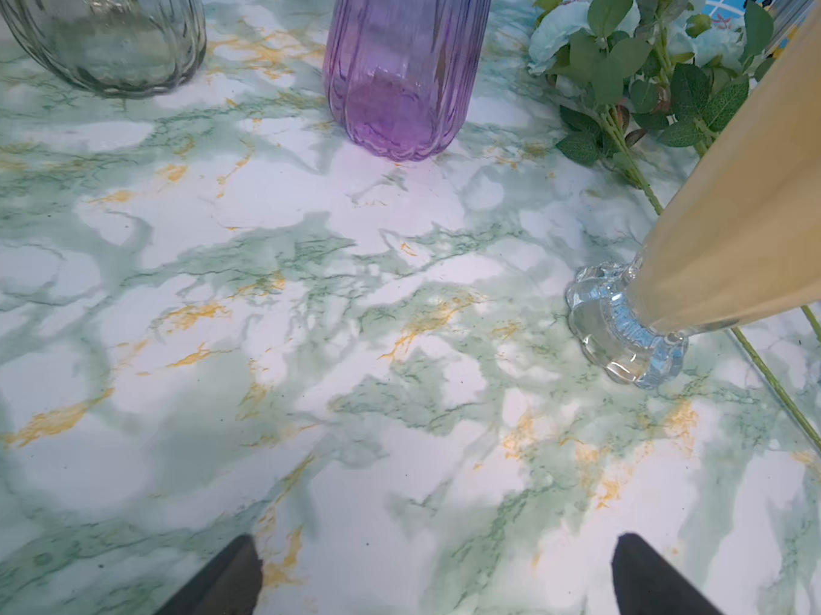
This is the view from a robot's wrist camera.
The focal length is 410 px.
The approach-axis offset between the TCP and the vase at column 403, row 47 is 0.236 m.
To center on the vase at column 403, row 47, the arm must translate left.
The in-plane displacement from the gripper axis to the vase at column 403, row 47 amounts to 0.016 m left and 0.119 m up.
